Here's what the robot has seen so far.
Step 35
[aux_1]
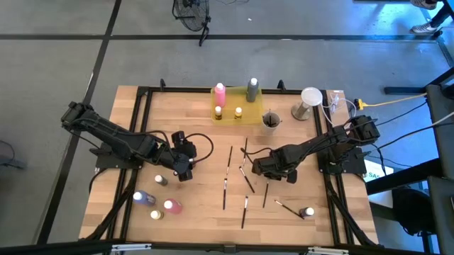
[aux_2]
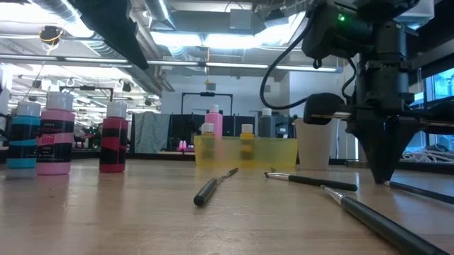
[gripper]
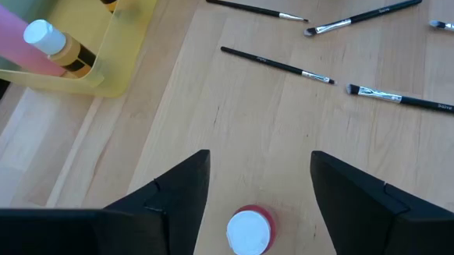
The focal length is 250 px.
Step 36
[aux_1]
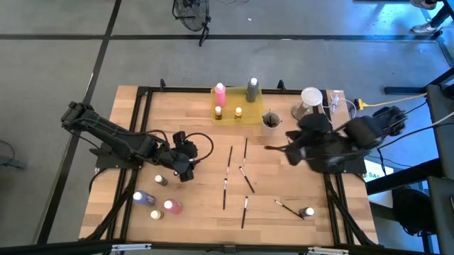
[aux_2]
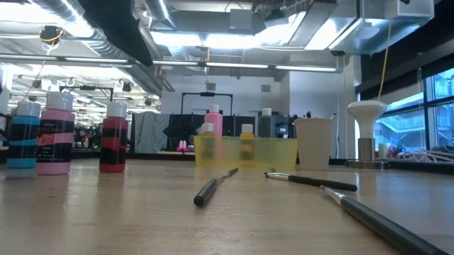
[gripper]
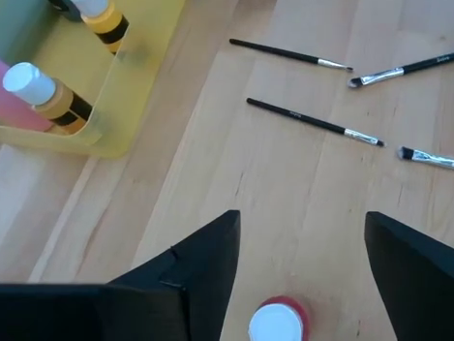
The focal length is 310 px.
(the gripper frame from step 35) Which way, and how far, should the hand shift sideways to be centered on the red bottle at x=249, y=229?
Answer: left 0.2 centimeters
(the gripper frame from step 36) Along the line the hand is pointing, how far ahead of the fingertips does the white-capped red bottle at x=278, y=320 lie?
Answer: 2.5 centimeters
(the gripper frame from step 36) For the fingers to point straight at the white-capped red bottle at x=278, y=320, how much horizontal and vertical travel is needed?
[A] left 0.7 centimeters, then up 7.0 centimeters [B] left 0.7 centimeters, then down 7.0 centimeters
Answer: B
